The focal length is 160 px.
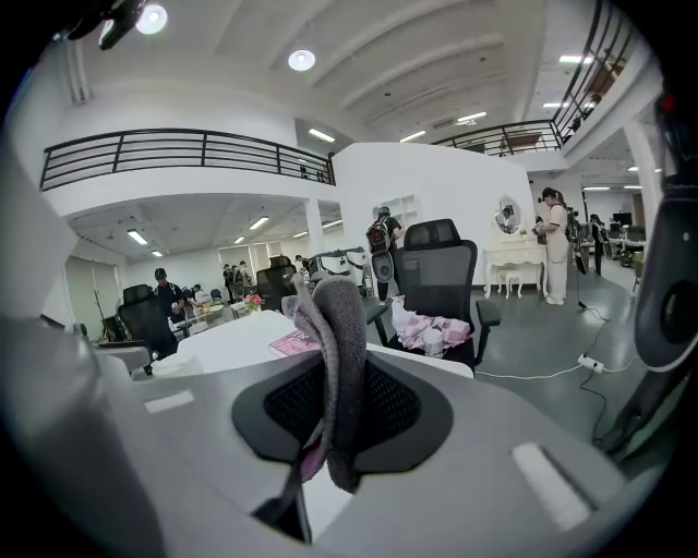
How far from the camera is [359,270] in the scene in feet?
11.50

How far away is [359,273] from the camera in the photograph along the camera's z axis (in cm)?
350.9

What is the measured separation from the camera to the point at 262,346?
23.26 inches

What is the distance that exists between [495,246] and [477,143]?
11.079 ft

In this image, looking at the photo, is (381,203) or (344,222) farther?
(344,222)

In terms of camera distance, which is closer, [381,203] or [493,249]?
[493,249]

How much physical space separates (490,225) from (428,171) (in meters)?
1.48

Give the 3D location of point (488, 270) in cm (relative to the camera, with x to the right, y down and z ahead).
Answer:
(225.0, -1.5, 217.5)

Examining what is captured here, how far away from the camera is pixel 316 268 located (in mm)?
3039

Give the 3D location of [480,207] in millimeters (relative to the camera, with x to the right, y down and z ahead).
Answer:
(2262, -1097, 2258)

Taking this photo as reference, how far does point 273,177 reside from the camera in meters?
2.85

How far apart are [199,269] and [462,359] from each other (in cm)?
803.1

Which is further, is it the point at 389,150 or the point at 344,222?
the point at 344,222

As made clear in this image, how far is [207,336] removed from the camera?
0.71 metres

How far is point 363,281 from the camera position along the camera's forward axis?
3434 mm

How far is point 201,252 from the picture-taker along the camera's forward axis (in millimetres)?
5374

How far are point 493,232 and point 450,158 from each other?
152.9cm

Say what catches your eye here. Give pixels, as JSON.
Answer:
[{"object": "grey cloth", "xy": [339, 372]}]
